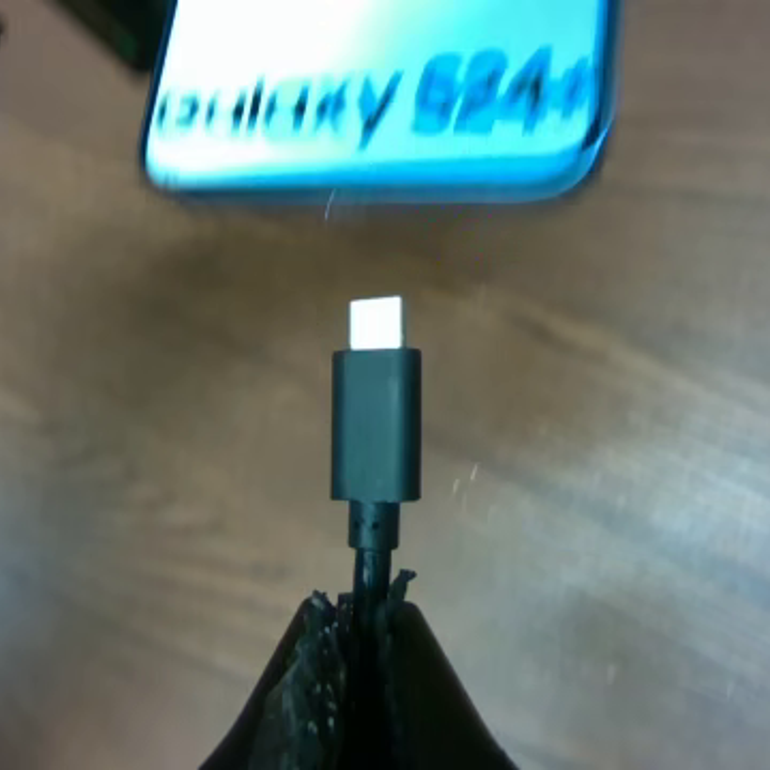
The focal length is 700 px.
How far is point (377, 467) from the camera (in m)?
0.091
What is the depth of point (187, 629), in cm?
34.2
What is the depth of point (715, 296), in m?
0.304
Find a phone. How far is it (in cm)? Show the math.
Position in the image: (330, 99)
Endpoints: (150, 101), (614, 101)
Apparent size = 614 − 150 = 464 px
Real size ≈ 7.2 cm
Distance = focal length × real size / apparent size = 700 × 7.2 / 464 = 10.9 cm
